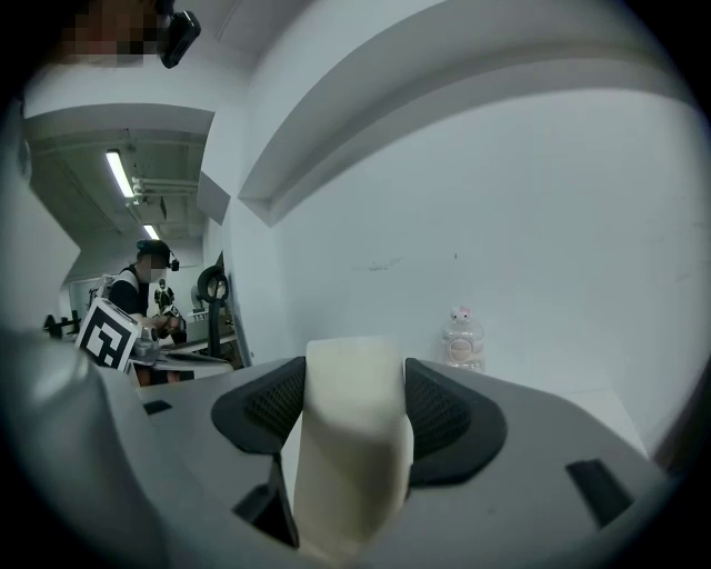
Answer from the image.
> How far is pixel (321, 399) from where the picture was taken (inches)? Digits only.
3.1
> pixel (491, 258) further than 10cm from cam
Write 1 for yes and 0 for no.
1
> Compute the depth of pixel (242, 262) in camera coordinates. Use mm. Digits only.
601
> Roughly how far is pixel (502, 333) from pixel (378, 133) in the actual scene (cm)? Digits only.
46.5
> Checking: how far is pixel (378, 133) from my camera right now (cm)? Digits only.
29.8
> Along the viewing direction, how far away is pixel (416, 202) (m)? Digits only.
0.285
